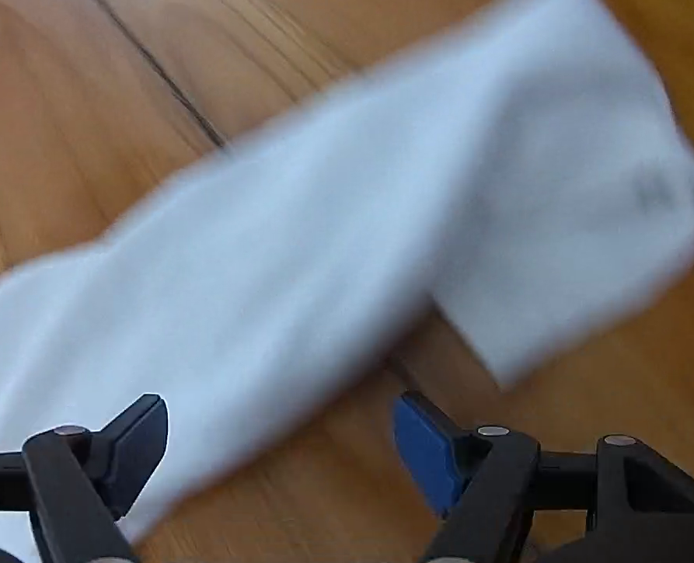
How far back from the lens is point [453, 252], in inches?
8.9 in or so.

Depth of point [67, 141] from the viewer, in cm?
Somewhere near 34.8 cm.

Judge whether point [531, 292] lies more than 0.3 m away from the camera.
Nope.

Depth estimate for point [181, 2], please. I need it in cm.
35.4 cm.

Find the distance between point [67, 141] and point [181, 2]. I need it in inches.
4.8 in

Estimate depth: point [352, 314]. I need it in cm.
Around 22.1 cm.

